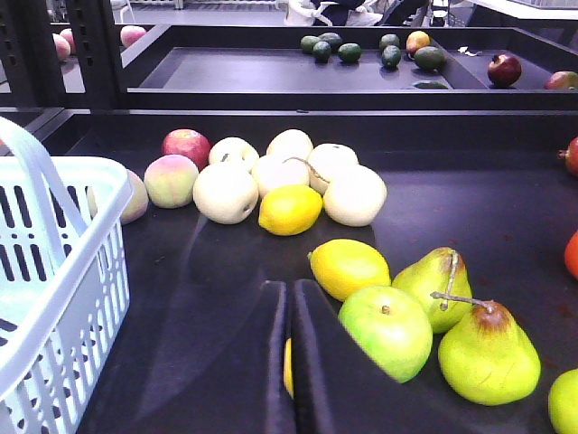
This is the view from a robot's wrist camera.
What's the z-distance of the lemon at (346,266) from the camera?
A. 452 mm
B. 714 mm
A
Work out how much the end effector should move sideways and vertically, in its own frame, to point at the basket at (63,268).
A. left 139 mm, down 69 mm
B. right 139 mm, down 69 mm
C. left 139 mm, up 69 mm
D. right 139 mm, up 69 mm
A
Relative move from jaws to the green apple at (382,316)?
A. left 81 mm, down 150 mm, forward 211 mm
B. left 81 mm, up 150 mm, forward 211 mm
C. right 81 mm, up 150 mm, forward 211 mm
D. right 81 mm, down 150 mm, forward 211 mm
D
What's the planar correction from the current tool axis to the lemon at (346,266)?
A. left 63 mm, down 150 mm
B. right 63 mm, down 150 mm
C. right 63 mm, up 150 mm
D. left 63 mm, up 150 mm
B
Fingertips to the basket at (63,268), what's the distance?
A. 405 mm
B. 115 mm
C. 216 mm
C
